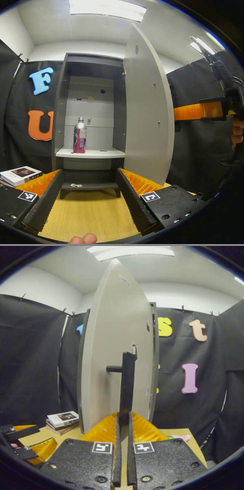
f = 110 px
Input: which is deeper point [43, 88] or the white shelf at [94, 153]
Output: Point [43, 88] is deeper.
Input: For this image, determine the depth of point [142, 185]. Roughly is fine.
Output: The depth is 104 millimetres.
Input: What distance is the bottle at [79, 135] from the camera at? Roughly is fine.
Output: Its depth is about 472 millimetres.
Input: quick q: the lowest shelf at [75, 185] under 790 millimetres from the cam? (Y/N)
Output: Y
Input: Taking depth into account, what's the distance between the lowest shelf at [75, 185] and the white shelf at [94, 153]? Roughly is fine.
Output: I'd say 215 millimetres.
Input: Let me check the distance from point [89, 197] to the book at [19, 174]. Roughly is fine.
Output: The distance is about 451 millimetres.
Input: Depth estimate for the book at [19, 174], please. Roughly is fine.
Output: The book at [19, 174] sits about 340 millimetres away.
